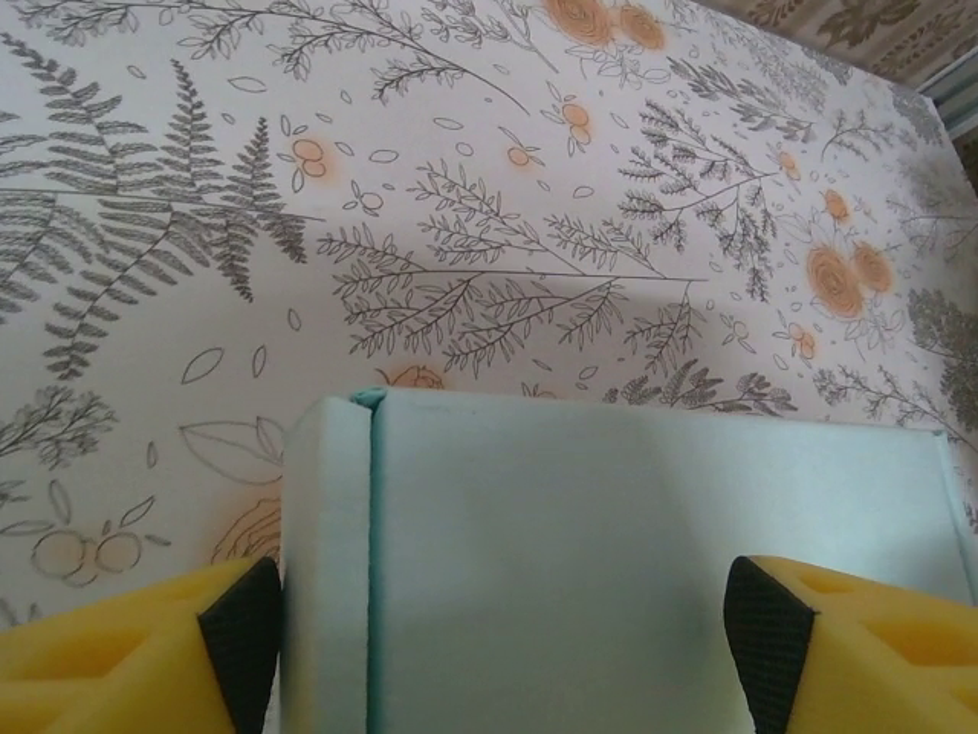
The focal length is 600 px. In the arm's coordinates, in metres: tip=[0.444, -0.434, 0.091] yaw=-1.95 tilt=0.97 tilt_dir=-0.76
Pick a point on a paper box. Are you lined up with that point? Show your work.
Paper box: at (508, 565)
Spot straight below the gripper: (505, 585)
Offset right in the image ≈ -0.003 m
Offset up in the image ≈ 0.002 m
Image right, in the arm's axes = (cos(yaw), sin(yaw)) = (cos(-1.95), sin(-1.95)) = (-0.370, -0.929)
Image up, in the arm's axes = (-sin(yaw), cos(yaw)) = (0.929, -0.370)
Move = offset right * image right + offset up * image up = -0.003 * (-0.370, -0.929) + 0.002 * (0.929, -0.370) = (0.003, 0.002) m
New position = tip + move = (0.444, -0.434) + (0.003, 0.002) = (0.447, -0.432) m
Distance to move = sqrt(0.003^2 + 0.002^2) = 0.004 m
Lined up (within 0.02 m)? 0.004 < 0.02, so yes
